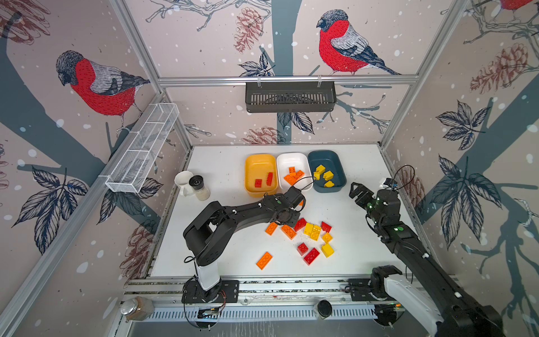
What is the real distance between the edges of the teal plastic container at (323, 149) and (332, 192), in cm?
24.3
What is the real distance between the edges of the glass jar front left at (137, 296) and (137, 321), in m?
0.076
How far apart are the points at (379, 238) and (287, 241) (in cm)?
39.3
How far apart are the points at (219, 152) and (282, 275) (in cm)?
73.6
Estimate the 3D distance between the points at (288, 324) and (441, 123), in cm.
94.5
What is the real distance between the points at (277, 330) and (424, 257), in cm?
51.2
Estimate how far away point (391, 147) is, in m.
1.239
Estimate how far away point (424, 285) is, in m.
0.484
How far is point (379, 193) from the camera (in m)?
0.640
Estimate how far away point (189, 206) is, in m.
0.980
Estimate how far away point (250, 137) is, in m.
1.236
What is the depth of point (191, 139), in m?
1.242
